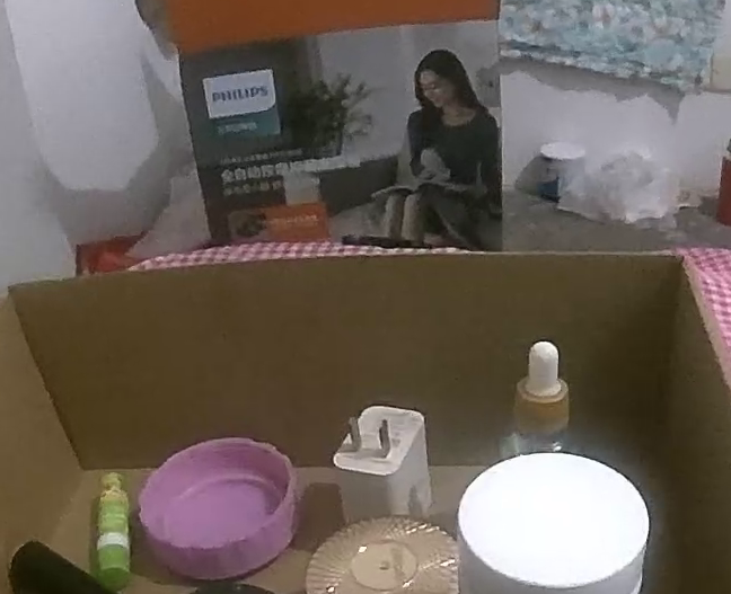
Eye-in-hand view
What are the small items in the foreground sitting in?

An open cardboard box

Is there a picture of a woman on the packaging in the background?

Yes, the packaging shows a seated woman with long dark hair.

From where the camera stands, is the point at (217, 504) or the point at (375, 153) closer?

The point at (217, 504).

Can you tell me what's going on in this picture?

An open cardboard box holds a few small items, including a purple round dish, a white plug adapter, a dropper bottle and a white round container, with a Philips package standing behind it.

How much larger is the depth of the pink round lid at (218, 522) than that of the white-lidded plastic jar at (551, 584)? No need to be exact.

172 mm.

